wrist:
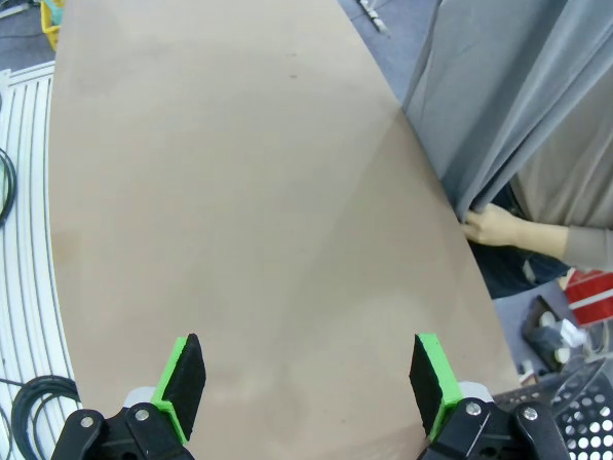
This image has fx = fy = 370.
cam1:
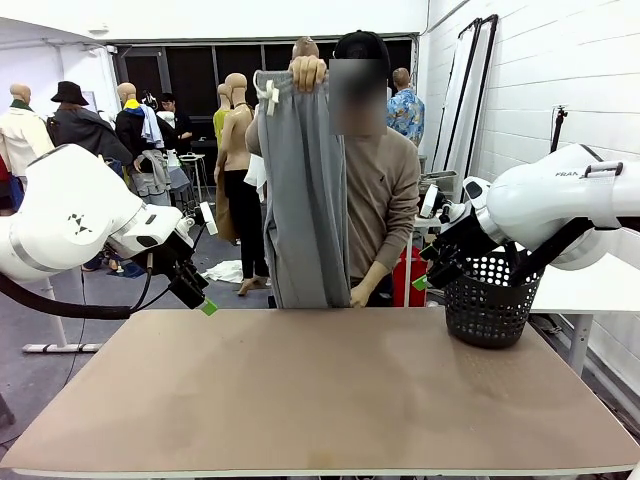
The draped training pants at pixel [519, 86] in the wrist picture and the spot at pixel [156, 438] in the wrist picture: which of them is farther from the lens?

draped training pants at pixel [519, 86] in the wrist picture

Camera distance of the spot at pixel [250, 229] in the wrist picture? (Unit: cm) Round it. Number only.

48

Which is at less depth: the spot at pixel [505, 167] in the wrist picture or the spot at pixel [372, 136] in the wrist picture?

spot at pixel [505, 167] in the wrist picture

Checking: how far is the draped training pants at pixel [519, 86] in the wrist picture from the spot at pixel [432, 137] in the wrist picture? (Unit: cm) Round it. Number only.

20

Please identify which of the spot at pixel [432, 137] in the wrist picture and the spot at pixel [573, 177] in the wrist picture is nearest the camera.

spot at pixel [573, 177] in the wrist picture

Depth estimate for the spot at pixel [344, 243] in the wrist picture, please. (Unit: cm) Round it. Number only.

51

